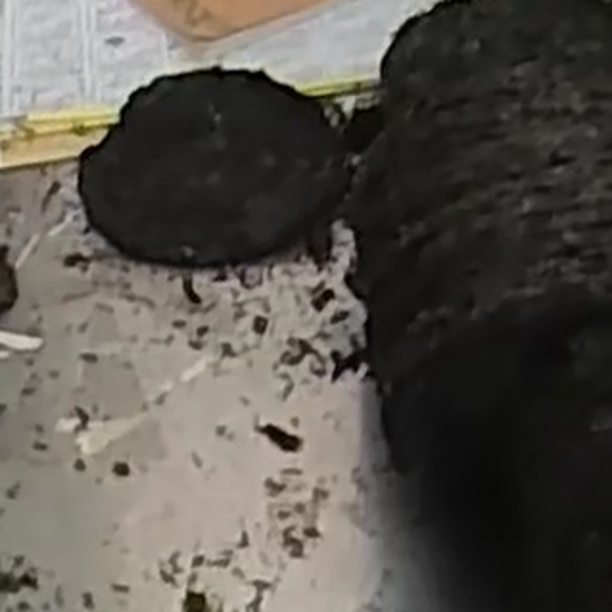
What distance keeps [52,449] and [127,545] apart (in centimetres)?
9.2

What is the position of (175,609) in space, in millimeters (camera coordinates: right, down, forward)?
(-72, 165, 769)

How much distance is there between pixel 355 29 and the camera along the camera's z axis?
3.813 feet

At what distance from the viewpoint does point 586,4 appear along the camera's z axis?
101.9cm

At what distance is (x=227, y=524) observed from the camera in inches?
31.70

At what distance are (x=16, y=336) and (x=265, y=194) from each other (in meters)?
0.209

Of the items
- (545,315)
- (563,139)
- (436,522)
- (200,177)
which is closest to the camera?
(545,315)

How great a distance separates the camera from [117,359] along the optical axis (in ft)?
2.976

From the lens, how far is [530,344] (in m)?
0.674

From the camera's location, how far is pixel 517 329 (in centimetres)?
66.9

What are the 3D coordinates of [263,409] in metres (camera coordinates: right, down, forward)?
(-0.027, 0.064, 0.870)

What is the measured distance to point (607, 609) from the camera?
589 mm

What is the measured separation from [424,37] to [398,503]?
36.1cm

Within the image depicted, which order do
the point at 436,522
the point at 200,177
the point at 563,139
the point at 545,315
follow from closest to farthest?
the point at 545,315 → the point at 563,139 → the point at 436,522 → the point at 200,177

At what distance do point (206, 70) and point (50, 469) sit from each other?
38.0 cm

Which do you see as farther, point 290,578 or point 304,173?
point 304,173

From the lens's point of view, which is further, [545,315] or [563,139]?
[563,139]

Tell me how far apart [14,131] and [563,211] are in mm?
513

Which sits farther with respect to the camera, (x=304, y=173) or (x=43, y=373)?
(x=304, y=173)

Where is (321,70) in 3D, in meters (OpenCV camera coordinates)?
(0.013, -0.195, 1.128)

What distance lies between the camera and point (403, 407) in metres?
0.706

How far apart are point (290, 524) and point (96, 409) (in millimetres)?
152

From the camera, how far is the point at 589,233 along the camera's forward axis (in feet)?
2.237
